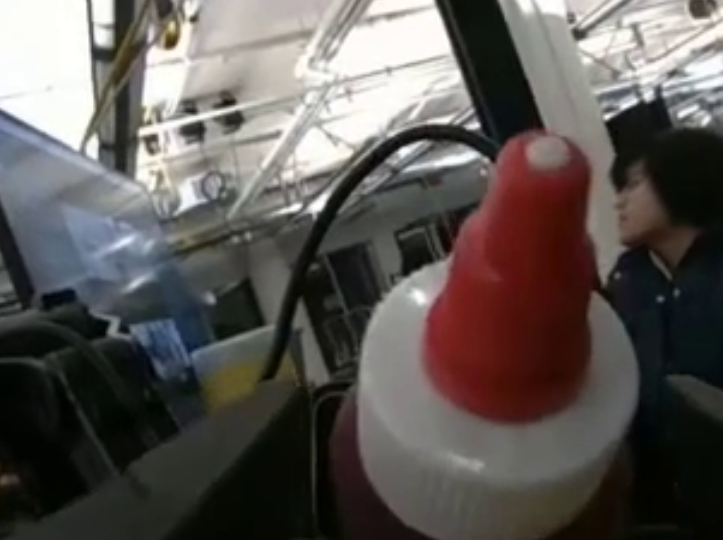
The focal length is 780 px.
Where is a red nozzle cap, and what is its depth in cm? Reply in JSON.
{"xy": [508, 325], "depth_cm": 6.3}
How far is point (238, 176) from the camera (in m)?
4.975
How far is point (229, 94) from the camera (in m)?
4.872
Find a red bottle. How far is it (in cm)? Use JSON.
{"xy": [481, 464], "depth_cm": 6.7}
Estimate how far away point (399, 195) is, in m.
4.745
